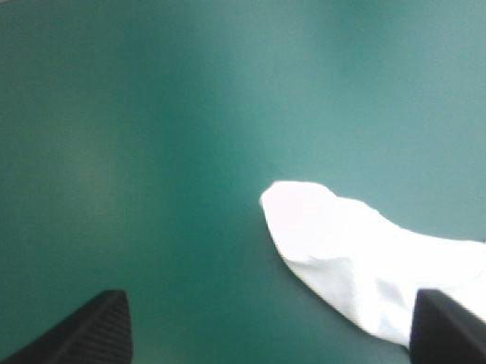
(1) How far past the fingertips, in the pointing direction, is the T-shirt near (348, 251)?
Solution: 19.9 cm
(2) What side-to-side motion aligns the claw with the T-shirt near (348, 251)?
Solution: right by 5.8 cm
